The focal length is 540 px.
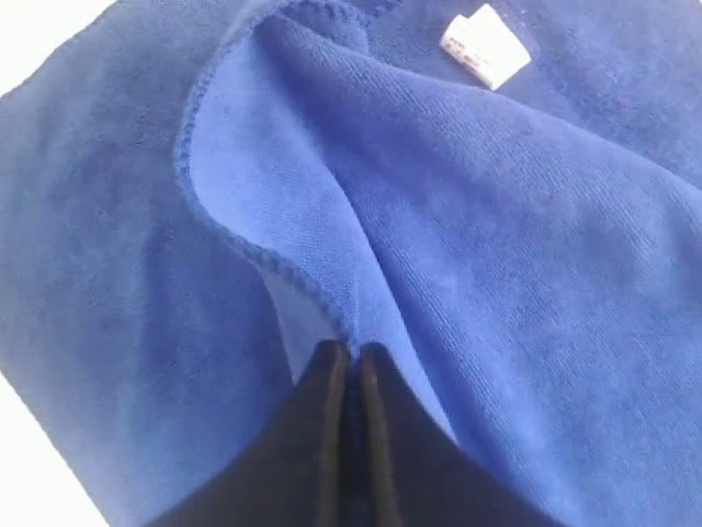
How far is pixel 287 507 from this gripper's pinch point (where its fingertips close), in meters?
0.059

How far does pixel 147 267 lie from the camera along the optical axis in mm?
212

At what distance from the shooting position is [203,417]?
0.206m

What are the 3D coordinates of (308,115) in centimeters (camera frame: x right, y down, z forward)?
(-1.5, -4.6, 20.1)

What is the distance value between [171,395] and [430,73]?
6.13 inches

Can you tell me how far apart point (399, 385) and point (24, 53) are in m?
0.219

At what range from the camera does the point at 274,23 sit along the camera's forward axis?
0.201 m

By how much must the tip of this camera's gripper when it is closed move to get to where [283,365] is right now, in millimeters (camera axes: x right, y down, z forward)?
(-24, 15, 81)

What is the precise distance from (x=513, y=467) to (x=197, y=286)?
0.428 feet

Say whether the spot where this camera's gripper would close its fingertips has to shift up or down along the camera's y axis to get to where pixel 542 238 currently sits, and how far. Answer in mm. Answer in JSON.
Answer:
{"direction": "up", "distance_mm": 32}

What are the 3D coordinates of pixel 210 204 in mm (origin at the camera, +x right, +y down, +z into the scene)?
(-48, -12, 185)

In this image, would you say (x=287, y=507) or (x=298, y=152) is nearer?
(x=287, y=507)

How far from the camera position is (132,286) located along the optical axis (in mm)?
213

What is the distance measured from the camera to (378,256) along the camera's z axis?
191mm

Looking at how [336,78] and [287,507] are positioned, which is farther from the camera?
[336,78]

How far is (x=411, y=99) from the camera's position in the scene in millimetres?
188

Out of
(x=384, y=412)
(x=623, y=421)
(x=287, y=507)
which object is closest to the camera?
(x=287, y=507)

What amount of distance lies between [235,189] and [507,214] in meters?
0.095

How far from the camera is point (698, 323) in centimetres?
18.6

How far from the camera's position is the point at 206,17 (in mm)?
215

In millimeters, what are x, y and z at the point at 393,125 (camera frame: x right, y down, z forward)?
(15, -40, 191)

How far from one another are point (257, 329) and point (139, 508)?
0.269 ft

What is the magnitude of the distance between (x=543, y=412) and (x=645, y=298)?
5.2 cm

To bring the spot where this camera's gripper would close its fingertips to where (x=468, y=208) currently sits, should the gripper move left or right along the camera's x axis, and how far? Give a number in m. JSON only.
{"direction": "right", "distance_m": 0.043}

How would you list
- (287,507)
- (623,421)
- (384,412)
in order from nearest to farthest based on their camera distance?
(287,507)
(384,412)
(623,421)

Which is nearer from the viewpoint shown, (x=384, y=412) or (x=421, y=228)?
(x=384, y=412)

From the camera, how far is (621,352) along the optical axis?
0.187 meters
